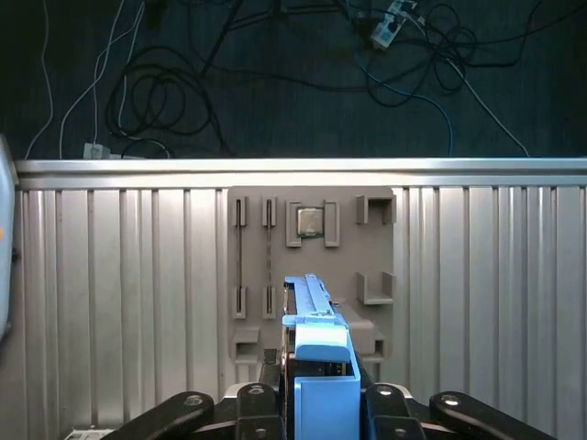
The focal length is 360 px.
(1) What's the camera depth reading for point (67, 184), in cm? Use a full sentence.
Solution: Point (67, 184) has a depth from the camera of 45.0cm.
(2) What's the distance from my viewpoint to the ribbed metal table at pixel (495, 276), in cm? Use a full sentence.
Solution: The depth of the ribbed metal table at pixel (495, 276) is 47.3cm.
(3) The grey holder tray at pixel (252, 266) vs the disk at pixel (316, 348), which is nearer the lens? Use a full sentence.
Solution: Between the grey holder tray at pixel (252, 266) and the disk at pixel (316, 348), the one that comes first in depth is the disk.
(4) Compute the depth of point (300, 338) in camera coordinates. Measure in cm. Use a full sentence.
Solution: The camera sees point (300, 338) at a depth of 11.9cm.
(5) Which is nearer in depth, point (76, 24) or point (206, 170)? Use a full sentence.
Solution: Of point (76, 24) and point (206, 170), the shallower in depth is point (206, 170).
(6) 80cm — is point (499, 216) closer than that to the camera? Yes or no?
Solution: yes
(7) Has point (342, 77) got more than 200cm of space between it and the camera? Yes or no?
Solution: no
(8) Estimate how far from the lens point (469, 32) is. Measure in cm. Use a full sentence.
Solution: In this image, the depth of point (469, 32) is roughly 131.5cm.
